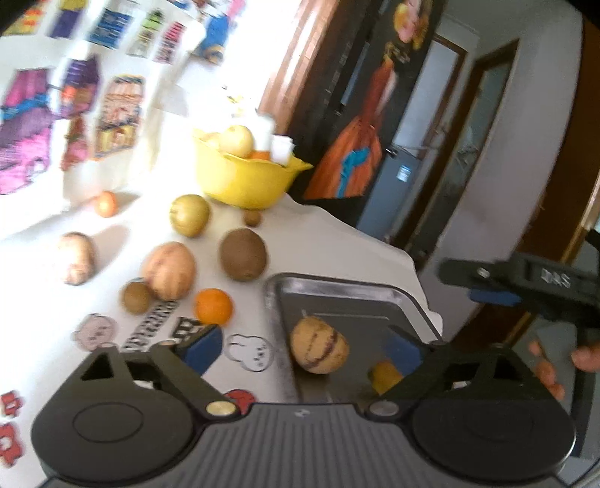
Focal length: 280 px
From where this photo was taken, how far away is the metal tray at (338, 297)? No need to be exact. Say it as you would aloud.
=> thirty-three centimetres
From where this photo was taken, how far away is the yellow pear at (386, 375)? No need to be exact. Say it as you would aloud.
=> twenty-one centimetres
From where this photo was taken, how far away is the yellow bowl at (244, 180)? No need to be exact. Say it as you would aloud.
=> forty centimetres
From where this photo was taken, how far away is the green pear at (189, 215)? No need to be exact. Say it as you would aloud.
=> thirty-one centimetres
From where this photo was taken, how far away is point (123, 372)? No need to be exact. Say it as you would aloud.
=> seven centimetres
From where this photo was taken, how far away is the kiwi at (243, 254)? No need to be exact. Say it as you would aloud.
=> twenty-eight centimetres
